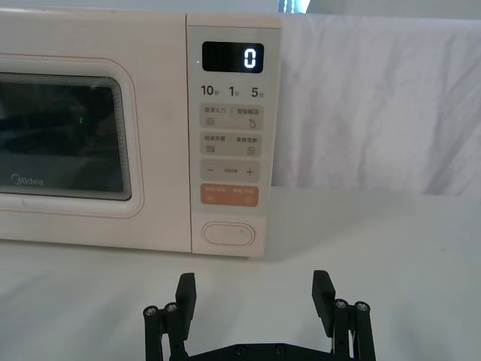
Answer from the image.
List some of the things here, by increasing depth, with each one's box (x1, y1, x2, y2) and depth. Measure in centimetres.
- white microwave oven: [0, 8, 280, 256], 28.2 cm
- white curtain: [273, 15, 481, 200], 58.0 cm

